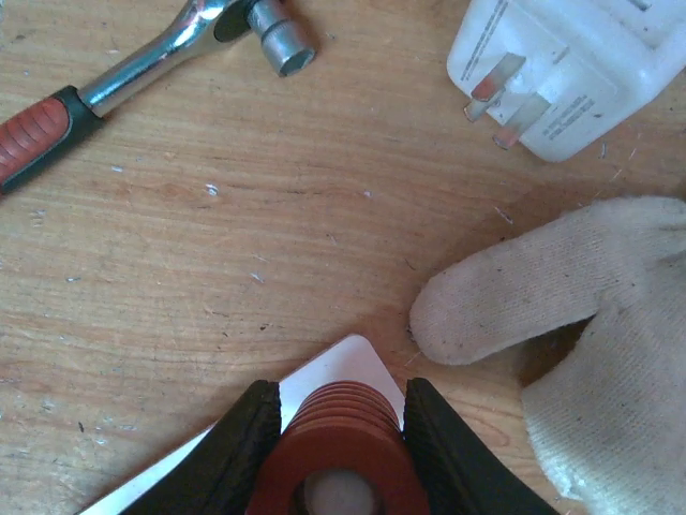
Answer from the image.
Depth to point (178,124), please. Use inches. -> It's about 6.2 in away.
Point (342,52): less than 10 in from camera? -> Yes
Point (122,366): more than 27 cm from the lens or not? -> No
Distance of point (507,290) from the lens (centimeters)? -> Point (507,290) sits about 13.4 cm away.
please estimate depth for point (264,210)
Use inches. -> 6.1 in.
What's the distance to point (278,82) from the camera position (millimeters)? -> 161 mm or so.
